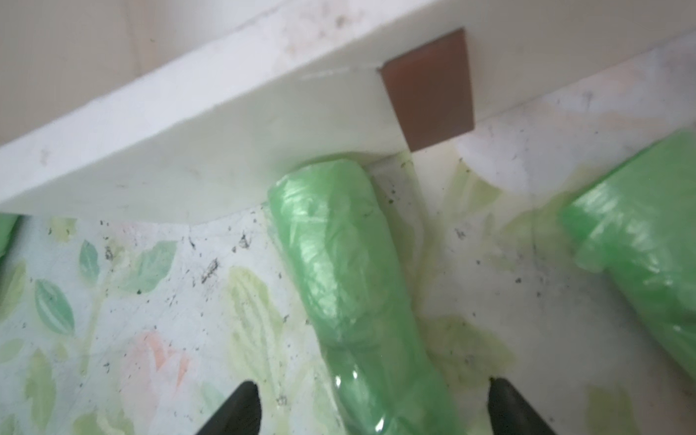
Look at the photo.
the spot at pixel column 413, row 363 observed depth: 0.103 m.
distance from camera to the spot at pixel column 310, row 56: 0.063 m.
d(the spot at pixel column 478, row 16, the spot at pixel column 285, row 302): 0.122 m.
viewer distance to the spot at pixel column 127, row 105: 0.077 m.
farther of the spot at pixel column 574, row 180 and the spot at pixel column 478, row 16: The spot at pixel column 574, row 180.
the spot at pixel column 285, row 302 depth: 0.147 m.
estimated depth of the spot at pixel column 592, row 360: 0.109 m.
